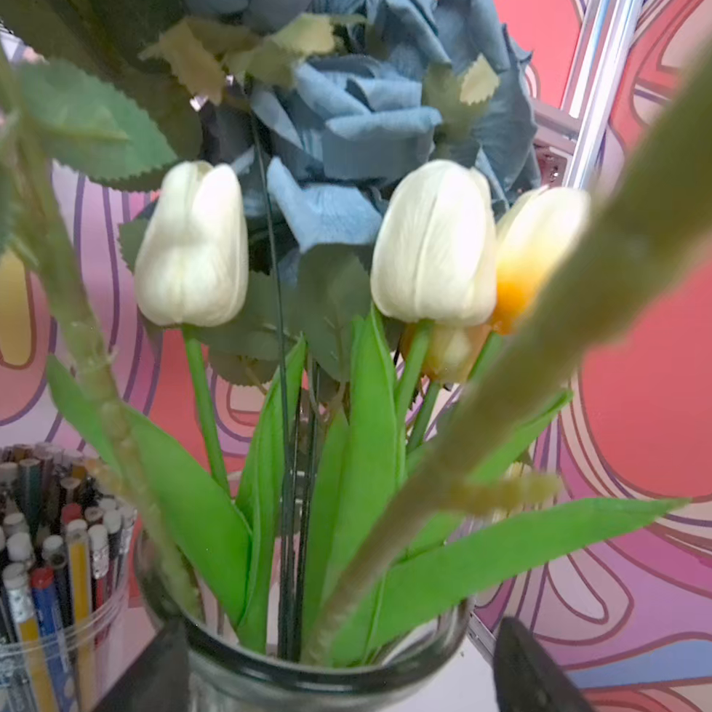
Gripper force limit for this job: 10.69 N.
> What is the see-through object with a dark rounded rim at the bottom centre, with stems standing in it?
a glass vase
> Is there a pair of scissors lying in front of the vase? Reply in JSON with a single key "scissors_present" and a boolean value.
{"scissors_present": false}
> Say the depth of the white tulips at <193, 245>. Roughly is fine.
around 5 inches
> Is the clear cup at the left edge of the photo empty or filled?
filled
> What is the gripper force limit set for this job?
The gripper force limit is 10.69 N.
